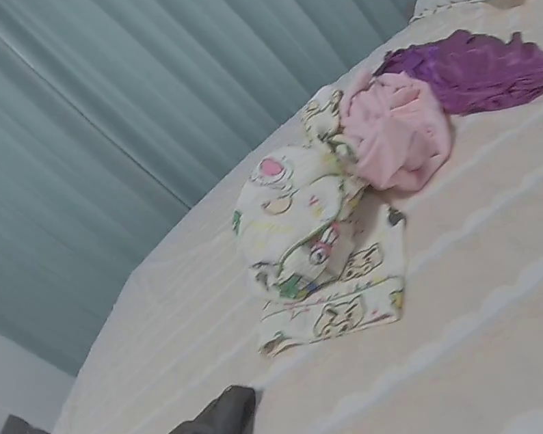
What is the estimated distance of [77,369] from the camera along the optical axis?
7.692 feet

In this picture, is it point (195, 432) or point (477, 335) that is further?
point (195, 432)

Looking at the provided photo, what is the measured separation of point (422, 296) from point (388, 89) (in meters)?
0.306

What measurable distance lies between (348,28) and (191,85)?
71.4 cm

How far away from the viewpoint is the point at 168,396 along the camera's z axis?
1.347 ft

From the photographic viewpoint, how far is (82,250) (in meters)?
1.993

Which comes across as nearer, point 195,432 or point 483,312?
point 483,312

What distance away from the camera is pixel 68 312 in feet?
7.087

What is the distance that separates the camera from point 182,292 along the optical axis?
26.74 inches

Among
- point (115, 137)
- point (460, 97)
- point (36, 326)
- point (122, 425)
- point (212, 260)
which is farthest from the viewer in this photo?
point (36, 326)

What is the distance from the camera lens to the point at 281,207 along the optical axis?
1.058ft

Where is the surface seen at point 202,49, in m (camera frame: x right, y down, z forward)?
(-0.316, -0.727, 1.569)

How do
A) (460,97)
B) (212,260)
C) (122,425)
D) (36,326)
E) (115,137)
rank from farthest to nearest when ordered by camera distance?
(36,326), (115,137), (212,260), (122,425), (460,97)

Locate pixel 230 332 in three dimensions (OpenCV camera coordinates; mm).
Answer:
(-50, 130, 401)

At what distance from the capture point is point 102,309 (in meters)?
2.162

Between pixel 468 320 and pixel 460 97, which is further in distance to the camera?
pixel 460 97

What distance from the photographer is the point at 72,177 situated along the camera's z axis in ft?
5.957

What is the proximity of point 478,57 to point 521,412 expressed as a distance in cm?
34.7

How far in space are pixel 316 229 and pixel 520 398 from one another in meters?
0.214

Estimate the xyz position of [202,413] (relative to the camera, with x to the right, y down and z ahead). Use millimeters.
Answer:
(-68, 166, 282)

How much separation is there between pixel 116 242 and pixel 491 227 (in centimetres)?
202.5

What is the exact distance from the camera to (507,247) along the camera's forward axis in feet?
0.634

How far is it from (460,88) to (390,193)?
0.145 m
